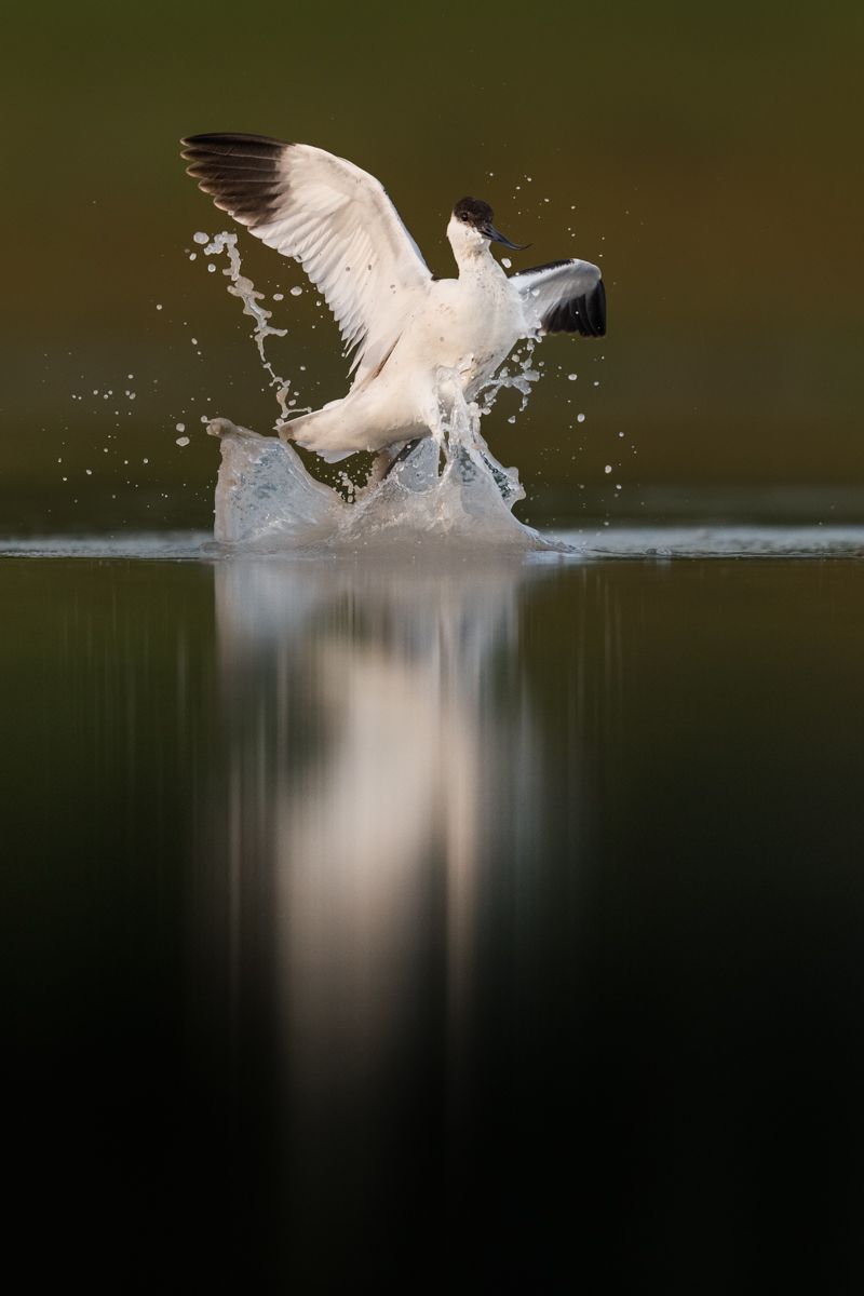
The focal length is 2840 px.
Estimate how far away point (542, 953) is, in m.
1.55
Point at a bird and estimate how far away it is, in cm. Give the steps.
Position in the image: (391, 289)
Edge pixels: (181, 142), (500, 363)
Apparent size = sqrt((500 - 181)**2 + (363 - 142)**2) = 388 px
True size ~ 42.0 cm
Depth = focal length * true size / apparent size = 2840 * 42.0 / 388 = 307.4 cm
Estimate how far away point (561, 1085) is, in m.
1.46
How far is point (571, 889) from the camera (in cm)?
161.1
